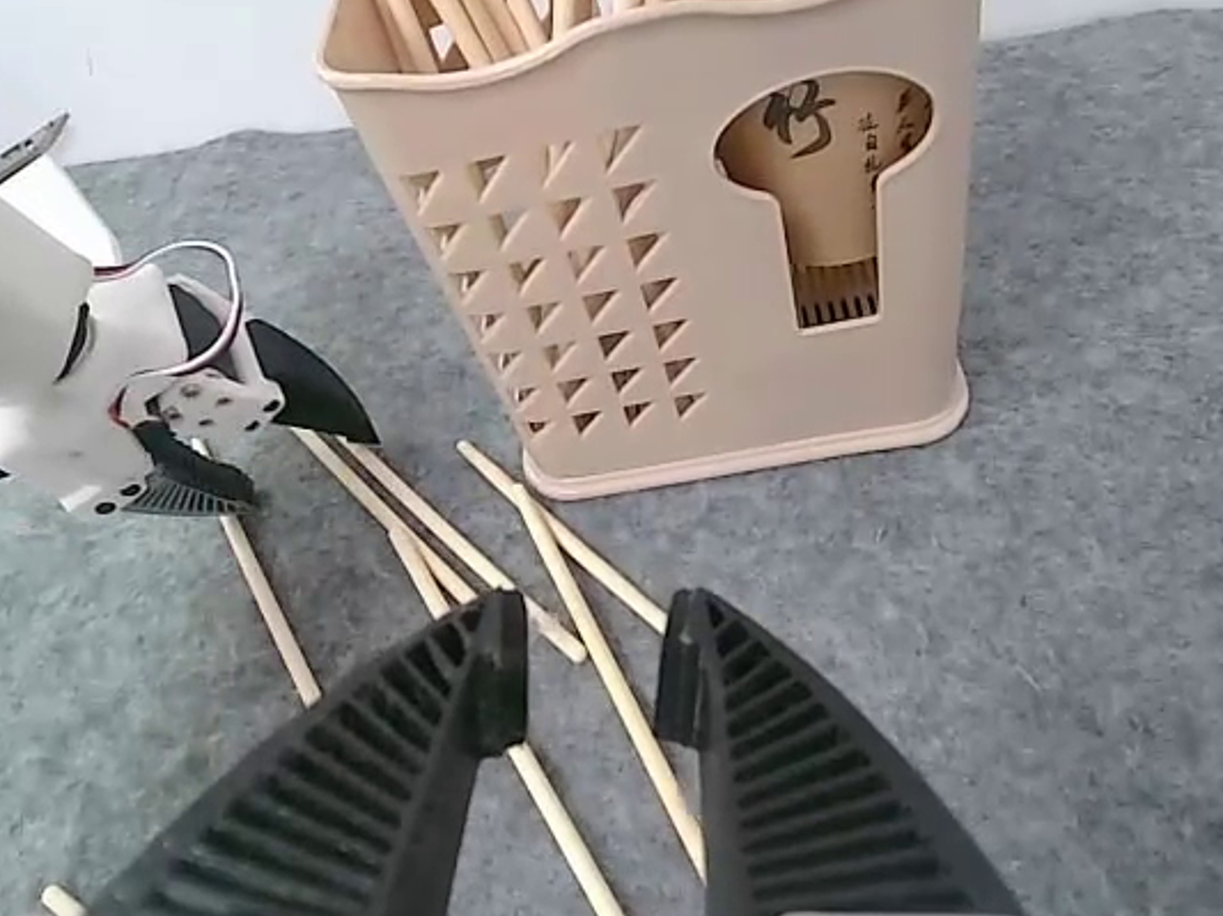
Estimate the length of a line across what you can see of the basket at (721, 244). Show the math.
Actual size ≈ 13.3 cm
Edges: (417, 233), (967, 177)
Size in the image = sqrt((967 - 417)^2 + (233 - 177)^2) = 553 px
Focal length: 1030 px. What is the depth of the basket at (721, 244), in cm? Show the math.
Depth = focal length * actual size / size in the image = 1030 * 13.3 / 553 = 24.8 cm
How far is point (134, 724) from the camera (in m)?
0.323
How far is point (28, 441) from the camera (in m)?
0.285
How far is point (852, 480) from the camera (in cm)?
31.3
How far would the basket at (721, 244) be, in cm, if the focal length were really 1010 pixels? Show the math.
Depth = focal length * actual size / size in the image = 1010 * 13.3 / 553 = 24.3 cm
